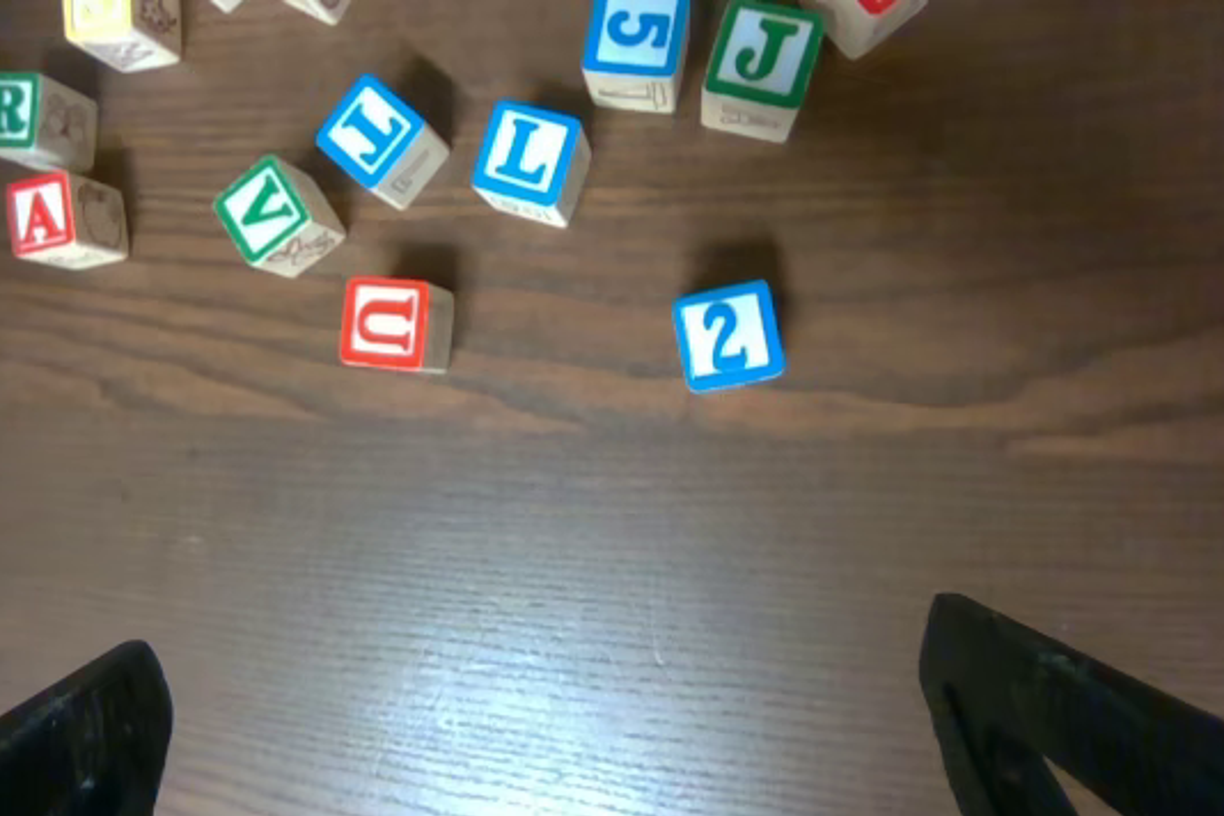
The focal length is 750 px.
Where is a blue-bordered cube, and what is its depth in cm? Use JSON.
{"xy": [732, 351], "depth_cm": 22.9}
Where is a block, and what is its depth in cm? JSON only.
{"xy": [762, 65], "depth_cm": 22.5}
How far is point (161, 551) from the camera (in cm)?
31.0
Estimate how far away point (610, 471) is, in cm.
26.8
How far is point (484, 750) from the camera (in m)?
0.279
